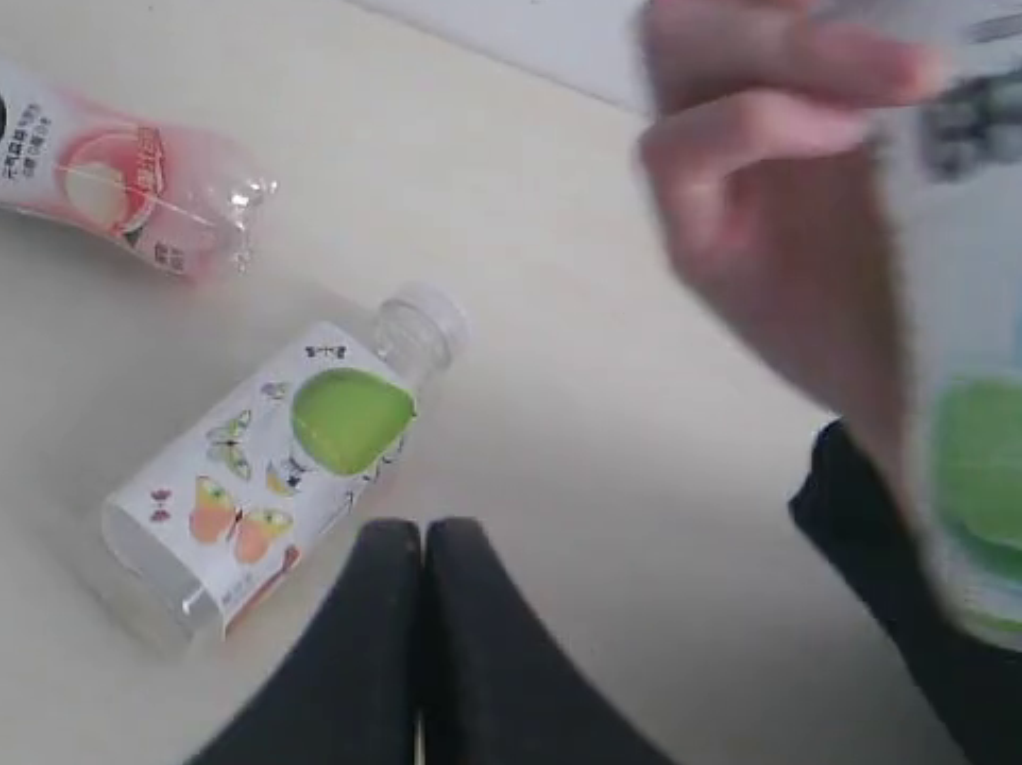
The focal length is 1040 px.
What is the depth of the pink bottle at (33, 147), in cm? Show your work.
Real span ≈ 5.6 cm
Endpoints: (13, 209), (54, 88)
Span in the image = √((54 − 13)² + (209 − 88)²) = 128 px
Distance = focal length × real span ÷ span in the image = 1040 × 5.6 ÷ 128 = 45.5 cm
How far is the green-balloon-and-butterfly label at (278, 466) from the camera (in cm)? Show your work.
Real span ≈ 10.6 cm
Endpoints: (176, 557), (389, 370)
Span in the image = √((389 − 176)² + (557 − 370)²) = 283 px
Distance = focal length × real span ÷ span in the image = 1040 × 10.6 ÷ 283 = 39.0 cm
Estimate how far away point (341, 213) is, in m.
0.530
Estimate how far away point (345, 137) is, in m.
0.560
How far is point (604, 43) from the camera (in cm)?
58.4
